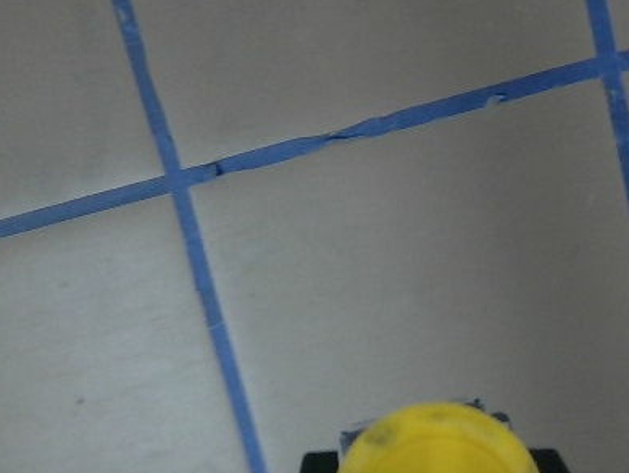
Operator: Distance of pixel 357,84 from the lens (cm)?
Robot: 39.6 cm
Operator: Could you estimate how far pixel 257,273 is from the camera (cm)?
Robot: 42.3 cm
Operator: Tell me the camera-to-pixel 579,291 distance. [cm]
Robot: 39.3 cm
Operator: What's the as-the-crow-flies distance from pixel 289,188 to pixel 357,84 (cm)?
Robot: 6.7 cm
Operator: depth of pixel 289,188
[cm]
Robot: 41.2 cm
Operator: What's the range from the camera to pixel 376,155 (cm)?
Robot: 40.0 cm
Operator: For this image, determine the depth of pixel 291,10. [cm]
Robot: 39.5 cm
